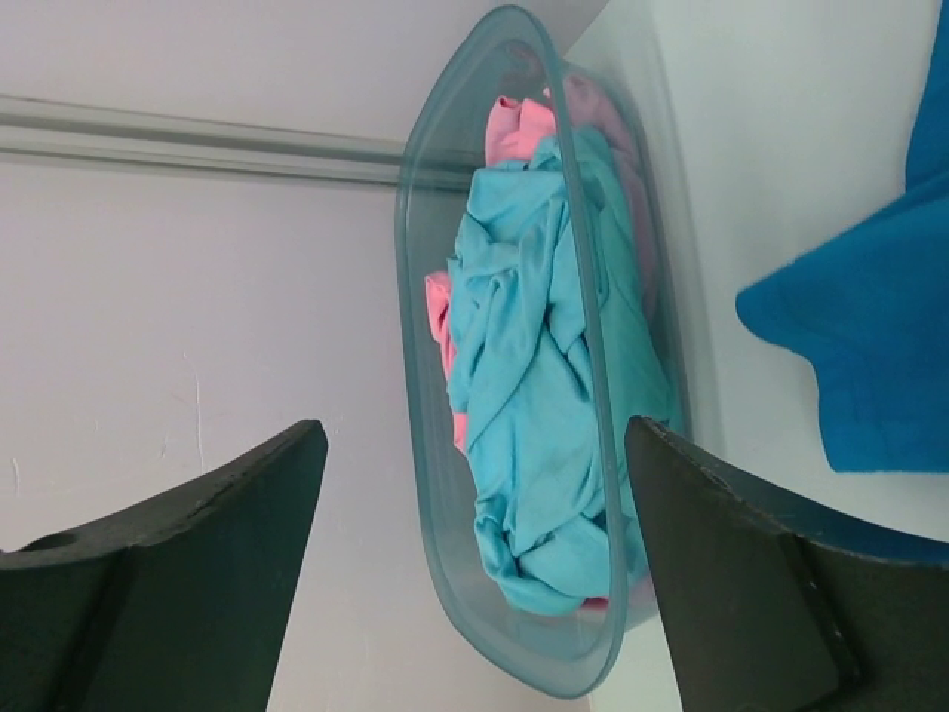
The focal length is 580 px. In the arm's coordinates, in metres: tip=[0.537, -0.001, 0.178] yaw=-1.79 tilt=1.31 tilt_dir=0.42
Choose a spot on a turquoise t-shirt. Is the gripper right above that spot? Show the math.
Turquoise t-shirt: at (534, 401)
Where the gripper would land: (823, 408)
Error right in the picture ≈ -0.164 m
Error up in the picture ≈ -0.006 m
Picture right, in the arm's axes = (cos(yaw), sin(yaw)) = (cos(-1.79), sin(-1.79)) = (-0.217, -0.976)
Picture up, in the arm's axes = (-sin(yaw), cos(yaw)) = (0.976, -0.217)
Move = error right * picture right + error up * picture up = -0.164 * (-0.217, -0.976) + (-0.006) * (0.976, -0.217) = (0.030, 0.161) m
New position = tip + move = (0.537, -0.001) + (0.030, 0.161) = (0.567, 0.160) m
Length of the move = sqrt(0.030^2 + 0.161^2) = 0.164 m
Lined up (within 0.02 m)? 0.164 >= 0.02, so no
